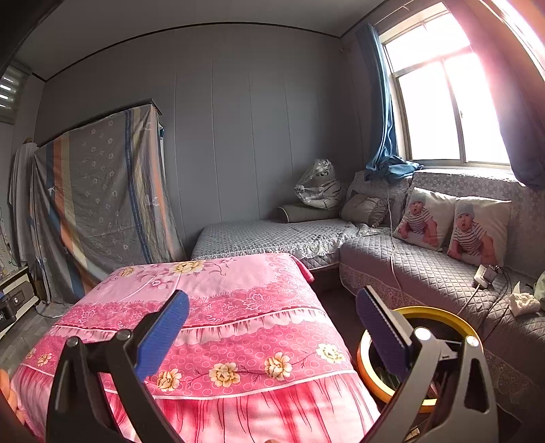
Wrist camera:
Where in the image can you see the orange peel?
I don't see the orange peel anywhere in the frame.
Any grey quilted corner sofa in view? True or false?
true
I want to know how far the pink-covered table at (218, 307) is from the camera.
0.46 meters
